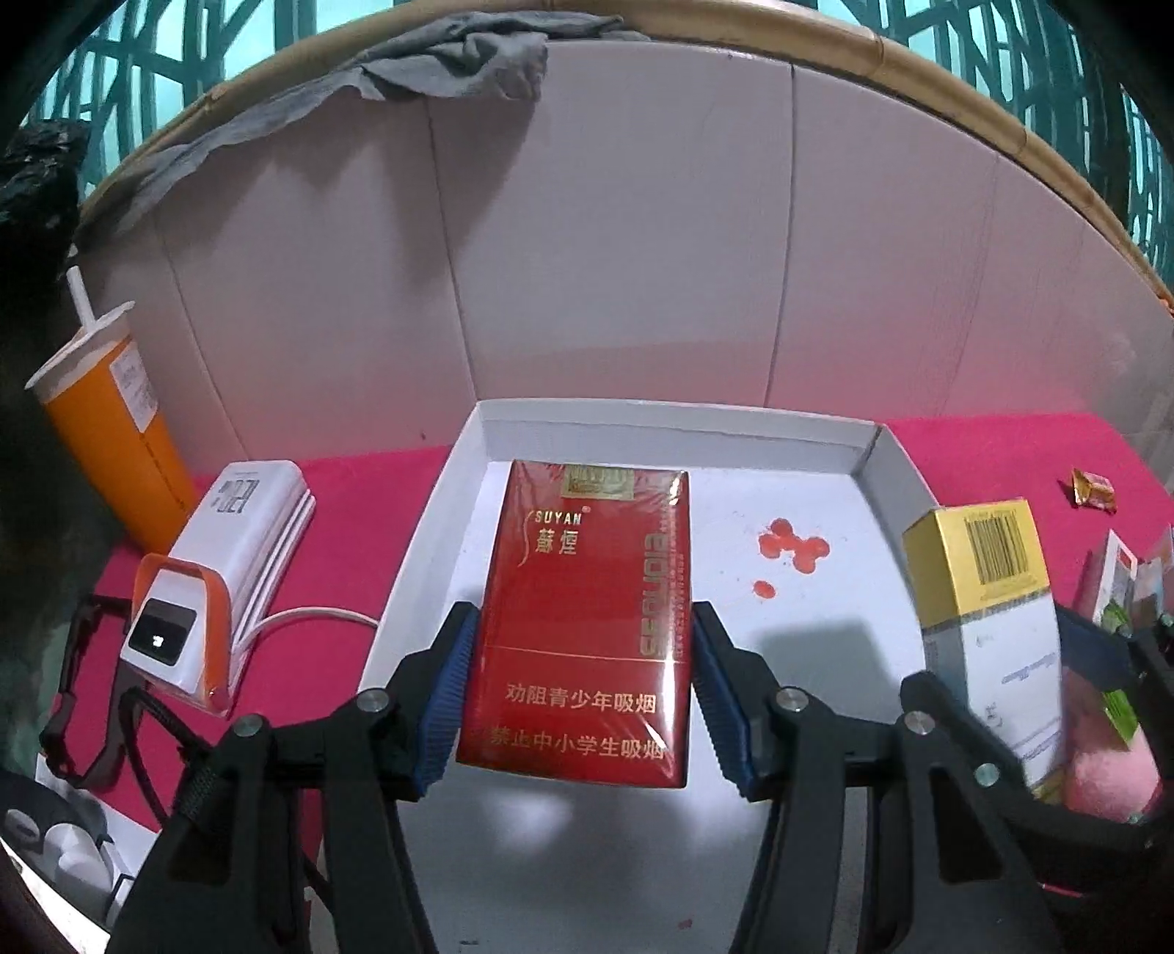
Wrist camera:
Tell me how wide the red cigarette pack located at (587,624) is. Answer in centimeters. The red cigarette pack located at (587,624) has a width of 5.1 centimeters.
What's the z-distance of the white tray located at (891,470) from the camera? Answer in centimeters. The range from the camera to the white tray located at (891,470) is 22.6 centimeters.
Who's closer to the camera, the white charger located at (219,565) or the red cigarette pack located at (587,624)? Between the red cigarette pack located at (587,624) and the white charger located at (219,565), the nearer to the camera turns out to be the red cigarette pack.
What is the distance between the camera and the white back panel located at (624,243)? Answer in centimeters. In camera coordinates, the white back panel located at (624,243) has a depth of 22.0 centimeters.
